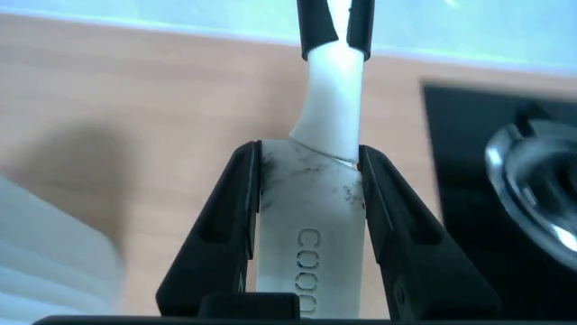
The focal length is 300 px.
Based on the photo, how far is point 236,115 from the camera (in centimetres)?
47.4

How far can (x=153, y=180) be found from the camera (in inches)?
15.65

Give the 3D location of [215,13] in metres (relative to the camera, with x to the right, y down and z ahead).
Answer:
(-0.133, -0.272, 0.548)

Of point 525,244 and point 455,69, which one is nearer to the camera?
point 525,244

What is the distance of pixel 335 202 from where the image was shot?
12.4cm

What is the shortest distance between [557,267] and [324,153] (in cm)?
39.4

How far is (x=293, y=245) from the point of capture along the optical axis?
12.3 cm

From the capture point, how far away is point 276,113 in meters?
0.479

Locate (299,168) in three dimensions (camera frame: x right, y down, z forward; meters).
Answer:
(0.005, 0.004, 0.126)

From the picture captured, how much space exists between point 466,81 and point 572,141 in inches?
7.56

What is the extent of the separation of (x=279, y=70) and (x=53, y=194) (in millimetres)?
389

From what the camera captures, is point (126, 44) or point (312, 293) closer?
point (312, 293)

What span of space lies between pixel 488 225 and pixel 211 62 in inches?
19.92

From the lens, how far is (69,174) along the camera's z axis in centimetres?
40.0

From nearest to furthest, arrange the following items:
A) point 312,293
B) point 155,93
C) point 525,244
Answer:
1. point 312,293
2. point 525,244
3. point 155,93

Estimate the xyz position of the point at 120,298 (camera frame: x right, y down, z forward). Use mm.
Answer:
(-177, 147, 310)

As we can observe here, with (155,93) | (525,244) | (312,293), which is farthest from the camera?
(155,93)

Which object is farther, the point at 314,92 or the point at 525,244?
the point at 525,244

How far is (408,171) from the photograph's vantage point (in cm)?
42.0

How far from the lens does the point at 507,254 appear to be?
35.1 centimetres

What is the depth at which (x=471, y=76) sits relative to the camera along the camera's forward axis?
21.88 inches

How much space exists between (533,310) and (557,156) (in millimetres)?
212

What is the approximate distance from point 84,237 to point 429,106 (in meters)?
0.519
